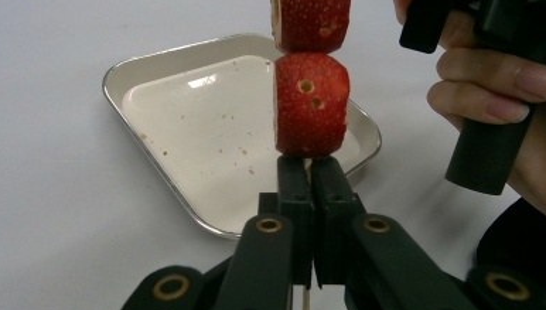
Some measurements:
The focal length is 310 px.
Depth to the metal tray seen at (149,79), please. Give it in cm. 22.0 centimeters.
Could you estimate how far pixel (163,289) is from the camera in cm? 5.7 centimeters.
Please compare pixel (303,186) and pixel (252,91) and say which is nearer to the camera. Pixel (303,186).
Now determine: pixel (306,57) or pixel (422,142), which is farther from the camera? Pixel (422,142).
